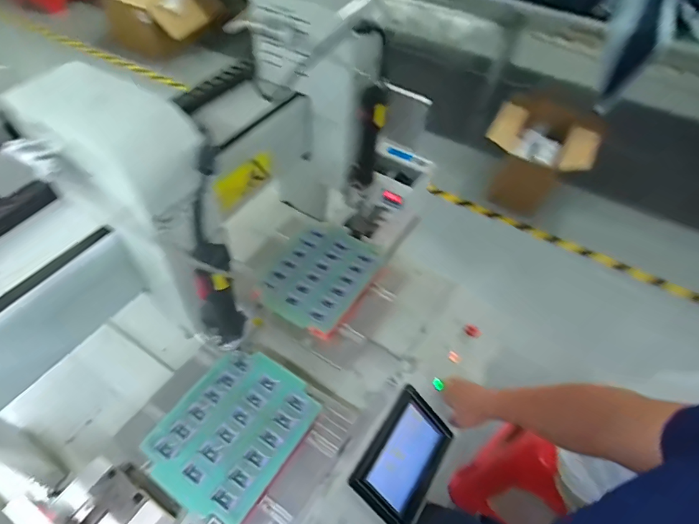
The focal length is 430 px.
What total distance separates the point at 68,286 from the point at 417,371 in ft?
1.885

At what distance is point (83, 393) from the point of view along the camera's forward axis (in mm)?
682

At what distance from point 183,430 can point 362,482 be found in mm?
283

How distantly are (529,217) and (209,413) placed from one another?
204.8 centimetres

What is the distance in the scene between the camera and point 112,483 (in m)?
0.538

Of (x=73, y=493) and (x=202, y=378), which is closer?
(x=73, y=493)

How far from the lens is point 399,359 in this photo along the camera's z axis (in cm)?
78.7

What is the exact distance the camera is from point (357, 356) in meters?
0.759

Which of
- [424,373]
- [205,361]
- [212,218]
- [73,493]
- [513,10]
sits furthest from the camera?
[513,10]

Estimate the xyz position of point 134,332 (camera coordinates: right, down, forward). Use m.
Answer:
(-0.395, 0.130, 0.765)

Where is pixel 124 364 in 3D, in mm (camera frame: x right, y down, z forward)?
(-391, 179, 723)

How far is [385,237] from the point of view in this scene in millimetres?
908

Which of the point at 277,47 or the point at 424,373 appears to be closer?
the point at 277,47

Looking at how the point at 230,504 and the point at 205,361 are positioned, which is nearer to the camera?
the point at 230,504

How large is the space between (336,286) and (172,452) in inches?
14.79

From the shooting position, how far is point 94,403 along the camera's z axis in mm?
683

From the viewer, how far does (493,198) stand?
2.434 m

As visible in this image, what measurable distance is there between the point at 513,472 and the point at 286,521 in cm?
80.8

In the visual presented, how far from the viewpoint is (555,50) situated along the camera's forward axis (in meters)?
2.166

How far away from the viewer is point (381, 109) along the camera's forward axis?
658 mm

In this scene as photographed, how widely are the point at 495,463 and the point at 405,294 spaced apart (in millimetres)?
694

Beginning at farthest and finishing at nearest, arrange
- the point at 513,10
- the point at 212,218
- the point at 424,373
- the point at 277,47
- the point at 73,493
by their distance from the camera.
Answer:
the point at 513,10
the point at 424,373
the point at 277,47
the point at 73,493
the point at 212,218

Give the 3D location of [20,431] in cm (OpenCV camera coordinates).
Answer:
(-51.3, 26.4, 63.2)
